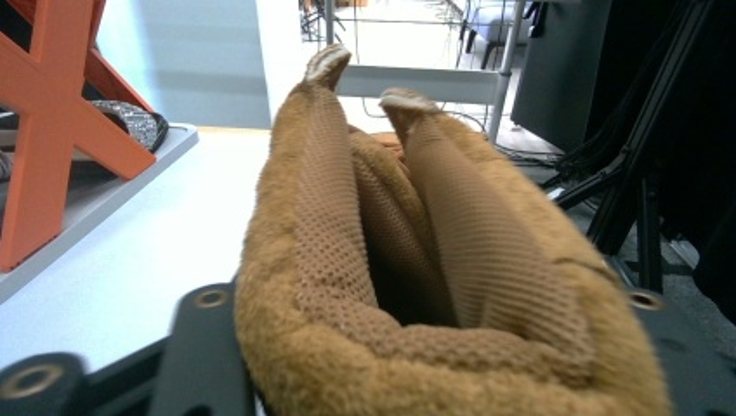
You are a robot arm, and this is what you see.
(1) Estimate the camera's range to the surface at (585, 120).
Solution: 134.5 cm
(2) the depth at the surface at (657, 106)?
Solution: 95.5 cm
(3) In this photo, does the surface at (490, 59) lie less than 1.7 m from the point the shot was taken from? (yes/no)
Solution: no
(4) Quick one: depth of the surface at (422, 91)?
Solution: 168.1 cm
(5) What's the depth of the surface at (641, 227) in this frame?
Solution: 101.6 cm
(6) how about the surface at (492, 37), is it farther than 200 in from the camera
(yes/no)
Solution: no
